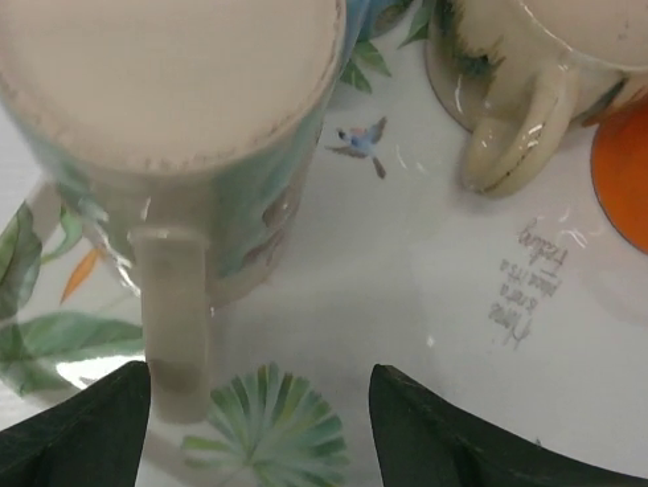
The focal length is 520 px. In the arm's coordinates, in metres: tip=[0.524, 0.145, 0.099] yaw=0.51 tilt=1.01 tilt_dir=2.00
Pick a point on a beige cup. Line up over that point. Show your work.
Beige cup: at (524, 66)
Where the gripper would land: (237, 378)
Offset right in the picture ≈ 0.102 m
Offset up in the picture ≈ 0.117 m
Picture right, in the arm's axes = (cos(yaw), sin(yaw)) = (cos(0.51), sin(0.51)) = (0.873, 0.488)
Picture up, in the arm's axes = (-sin(yaw), cos(yaw)) = (-0.488, 0.873)
Move = offset right × picture right + offset up × picture up = 0.102 × (0.873, 0.488) + 0.117 × (-0.488, 0.873) = (0.032, 0.152) m
Target = tip + move = (0.524, 0.145) + (0.032, 0.152) = (0.556, 0.297) m
Distance to move = √(0.032² + 0.152²) = 0.155 m
Lined up already (within 0.02 m)? 0.155 ≥ 0.02, so no
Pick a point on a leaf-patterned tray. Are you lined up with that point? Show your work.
Leaf-patterned tray: at (515, 305)
Where the gripper would land: (237, 378)
Offset right in the picture ≈ 0.132 m
Offset up in the picture ≈ 0.036 m
Picture right, in the arm's axes = (cos(yaw), sin(yaw)) = (cos(0.51), sin(0.51)) = (0.873, 0.488)
Picture up, in the arm's axes = (-sin(yaw), cos(yaw)) = (-0.488, 0.873)
Move = offset right × picture right + offset up × picture up = 0.132 × (0.873, 0.488) + 0.036 × (-0.488, 0.873) = (0.098, 0.096) m
Target = tip + move = (0.524, 0.145) + (0.098, 0.096) = (0.622, 0.241) m
Distance to move = √(0.098² + 0.096²) = 0.137 m
Lined up (within 0.02 m)? 0.137 ≥ 0.02, so no
